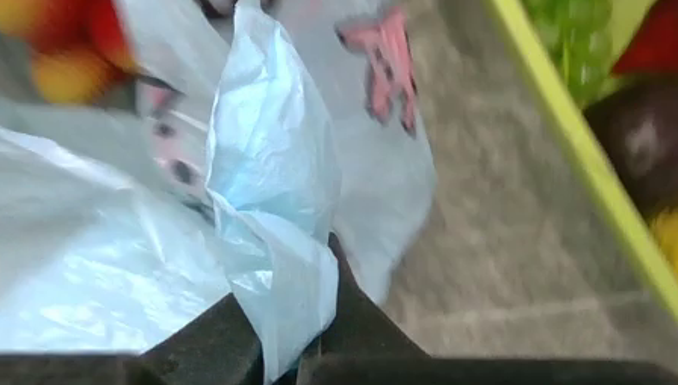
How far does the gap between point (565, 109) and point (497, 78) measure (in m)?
0.087

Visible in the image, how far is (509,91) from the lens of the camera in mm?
348

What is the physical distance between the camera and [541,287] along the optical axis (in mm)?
344

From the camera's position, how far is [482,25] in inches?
13.76

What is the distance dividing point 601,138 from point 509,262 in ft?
0.266

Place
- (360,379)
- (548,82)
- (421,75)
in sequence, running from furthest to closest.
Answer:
1. (421,75)
2. (548,82)
3. (360,379)

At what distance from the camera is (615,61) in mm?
339

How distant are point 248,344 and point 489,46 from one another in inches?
11.73

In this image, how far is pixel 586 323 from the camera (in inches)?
13.54

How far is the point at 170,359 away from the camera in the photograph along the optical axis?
0.076m

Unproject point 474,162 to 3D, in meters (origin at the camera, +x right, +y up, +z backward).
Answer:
(0.071, 0.016, -0.346)

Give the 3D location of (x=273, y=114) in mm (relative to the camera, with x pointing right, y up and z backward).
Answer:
(-9, 10, -86)

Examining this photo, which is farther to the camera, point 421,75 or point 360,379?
point 421,75

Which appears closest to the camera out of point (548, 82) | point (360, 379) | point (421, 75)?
point (360, 379)

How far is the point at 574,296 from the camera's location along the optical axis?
344mm

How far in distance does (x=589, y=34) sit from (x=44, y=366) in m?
0.326

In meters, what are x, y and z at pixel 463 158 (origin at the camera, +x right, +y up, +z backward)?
(0.066, 0.018, -0.346)

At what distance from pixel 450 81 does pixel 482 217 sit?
0.074 meters

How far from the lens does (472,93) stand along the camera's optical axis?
348mm

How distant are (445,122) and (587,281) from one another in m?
0.111

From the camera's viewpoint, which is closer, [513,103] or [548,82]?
[548,82]

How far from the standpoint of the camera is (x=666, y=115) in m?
0.294
